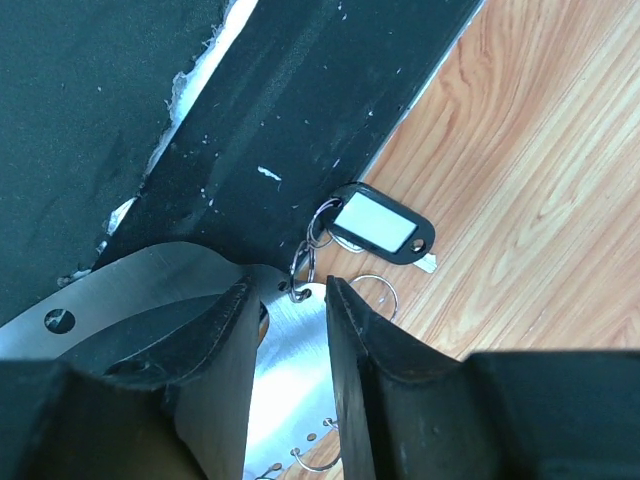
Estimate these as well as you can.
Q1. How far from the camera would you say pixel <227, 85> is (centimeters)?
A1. I'd say 13.2cm.

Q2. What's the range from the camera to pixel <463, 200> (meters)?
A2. Close to 0.176m.

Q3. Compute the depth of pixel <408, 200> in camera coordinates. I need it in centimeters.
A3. The depth is 16.9cm.

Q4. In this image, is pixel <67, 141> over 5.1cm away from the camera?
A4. yes

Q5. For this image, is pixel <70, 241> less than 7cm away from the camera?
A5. no

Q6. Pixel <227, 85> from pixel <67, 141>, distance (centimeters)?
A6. approx 5.1cm

